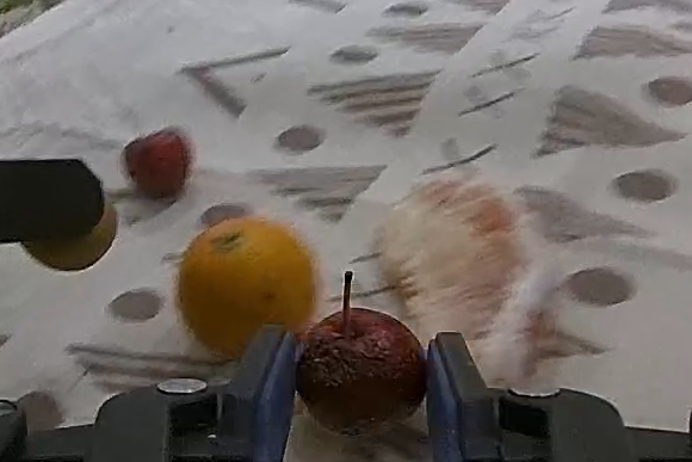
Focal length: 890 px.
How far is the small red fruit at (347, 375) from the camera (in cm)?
13.1
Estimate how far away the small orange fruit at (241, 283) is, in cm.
23.7
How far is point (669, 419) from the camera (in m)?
0.194
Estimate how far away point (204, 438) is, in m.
0.096
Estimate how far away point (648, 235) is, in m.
0.251
